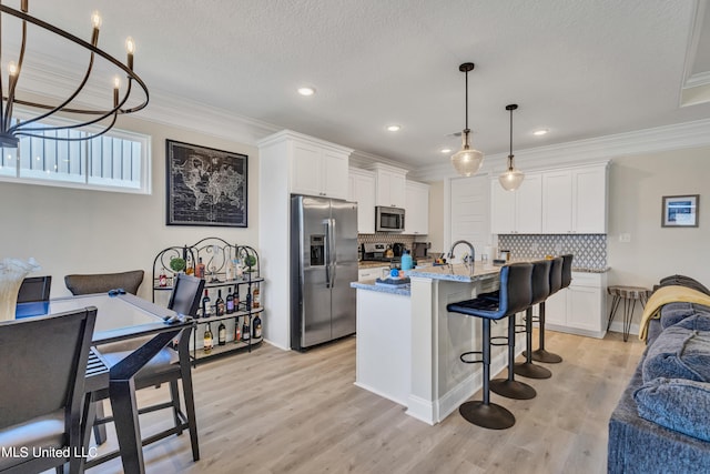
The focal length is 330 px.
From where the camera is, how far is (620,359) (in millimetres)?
3555

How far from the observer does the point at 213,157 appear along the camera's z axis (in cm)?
384

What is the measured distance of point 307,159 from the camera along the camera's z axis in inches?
158

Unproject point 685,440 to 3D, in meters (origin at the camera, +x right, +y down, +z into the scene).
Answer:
(0.99, 0.61, 0.99)

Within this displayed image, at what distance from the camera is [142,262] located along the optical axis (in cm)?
335

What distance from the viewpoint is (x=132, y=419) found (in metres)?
1.52

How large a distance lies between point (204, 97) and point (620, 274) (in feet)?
18.9

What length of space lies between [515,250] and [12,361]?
233 inches

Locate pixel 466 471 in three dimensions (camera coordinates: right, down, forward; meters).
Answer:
(0.62, 1.30, 1.85)

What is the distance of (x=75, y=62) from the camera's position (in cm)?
278

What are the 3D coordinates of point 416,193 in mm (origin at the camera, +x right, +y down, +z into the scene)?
(1176, -826, 6344)

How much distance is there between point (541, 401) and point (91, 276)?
3935 mm

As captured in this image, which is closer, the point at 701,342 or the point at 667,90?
the point at 701,342

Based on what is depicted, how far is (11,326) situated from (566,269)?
3.82 meters

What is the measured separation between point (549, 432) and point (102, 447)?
113 inches

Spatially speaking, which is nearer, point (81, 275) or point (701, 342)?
point (701, 342)

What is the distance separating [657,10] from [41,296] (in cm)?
438

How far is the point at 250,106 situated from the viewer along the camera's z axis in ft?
12.1

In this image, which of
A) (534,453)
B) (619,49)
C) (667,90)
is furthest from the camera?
(667,90)

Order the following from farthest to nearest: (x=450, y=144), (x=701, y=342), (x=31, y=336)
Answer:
1. (x=450, y=144)
2. (x=701, y=342)
3. (x=31, y=336)

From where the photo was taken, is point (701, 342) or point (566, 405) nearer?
point (701, 342)

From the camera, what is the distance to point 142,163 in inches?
133

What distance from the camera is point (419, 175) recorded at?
682cm
